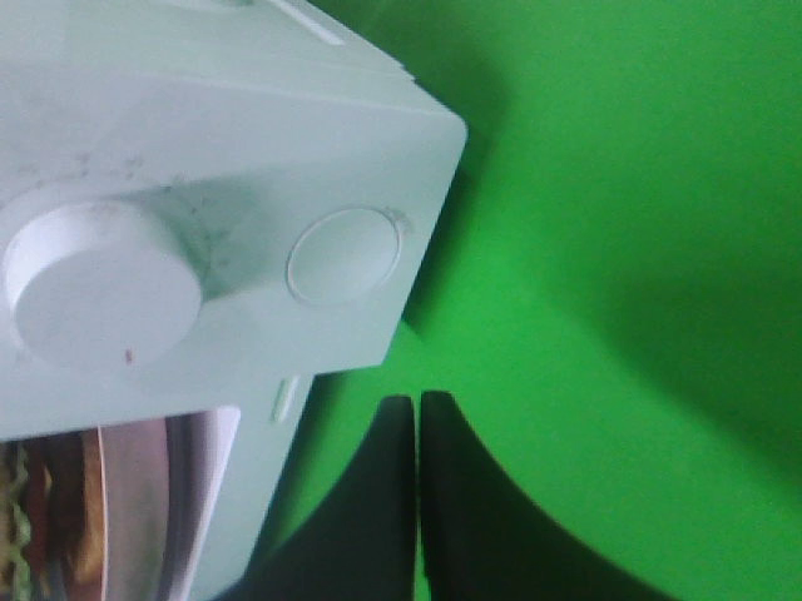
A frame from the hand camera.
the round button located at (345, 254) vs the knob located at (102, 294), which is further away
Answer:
the round button
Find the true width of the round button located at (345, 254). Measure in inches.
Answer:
1.3 in
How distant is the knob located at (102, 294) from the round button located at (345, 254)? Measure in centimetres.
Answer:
6.3 cm
